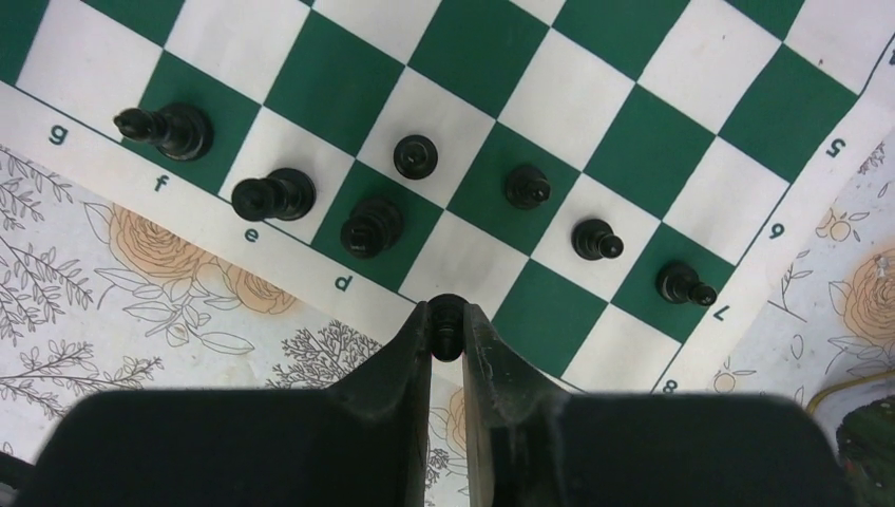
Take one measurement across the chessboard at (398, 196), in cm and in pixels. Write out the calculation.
Real size ≈ 27.5 cm
Endpoints: (103, 196), (835, 196)
Size in pixels = 835 − 103 = 732 px
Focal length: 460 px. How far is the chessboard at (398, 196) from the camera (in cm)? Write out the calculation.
Depth = focal length × real size / size in pixels = 460 × 27.5 / 732 = 17.3 cm
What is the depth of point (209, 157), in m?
0.16
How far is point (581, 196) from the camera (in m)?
0.17
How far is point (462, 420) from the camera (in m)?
0.19
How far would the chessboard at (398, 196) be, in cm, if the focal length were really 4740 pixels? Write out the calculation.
Depth = focal length × real size / size in pixels = 4740 × 27.5 / 732 = 178.1 cm
